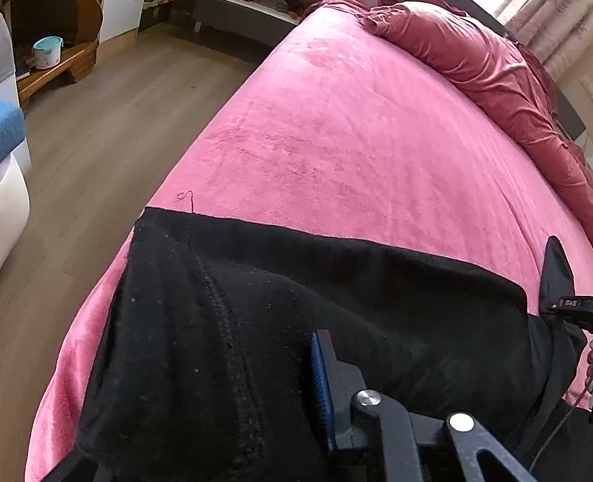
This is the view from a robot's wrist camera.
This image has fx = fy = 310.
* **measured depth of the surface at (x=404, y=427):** 6 cm
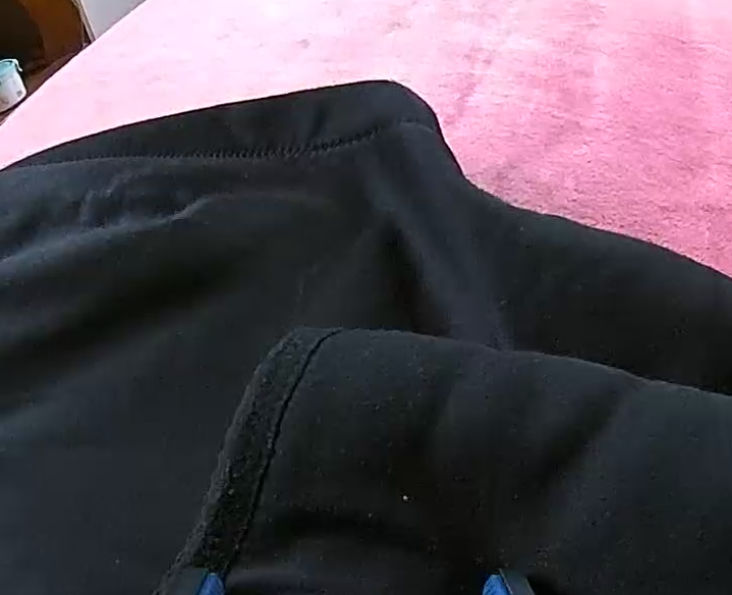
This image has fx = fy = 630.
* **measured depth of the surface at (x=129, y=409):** 16 cm
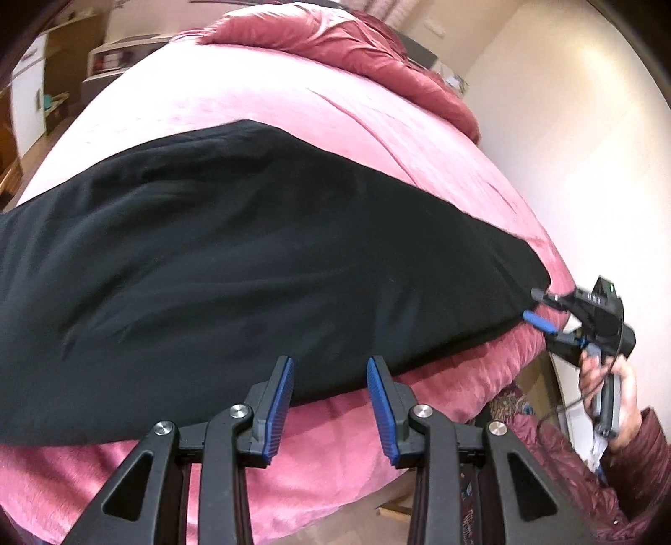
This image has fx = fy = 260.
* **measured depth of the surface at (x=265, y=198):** 19 cm
